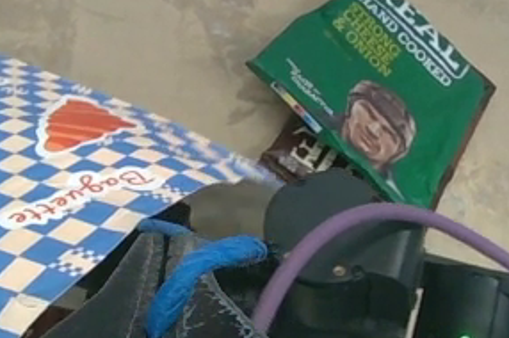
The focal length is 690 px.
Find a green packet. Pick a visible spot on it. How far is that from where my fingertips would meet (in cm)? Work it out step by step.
Where the fingertips would meet: pixel (168, 245), depth ≈ 14.8 cm
Green packet: pixel (378, 82), depth ≈ 64.4 cm
Forward = object depth - fingertip depth = 64.4 - 14.8 = 49.6 cm
Right of the fingertips ≈ 16.8 cm
Down from the fingertips ≈ -6.8 cm
Distance = √(forward² + right² + down²) = √(49.6² + 16.8² + (-6.8)²) = 52.8 cm
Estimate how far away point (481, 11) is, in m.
0.81
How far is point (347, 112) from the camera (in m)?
0.60
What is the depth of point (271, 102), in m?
0.65
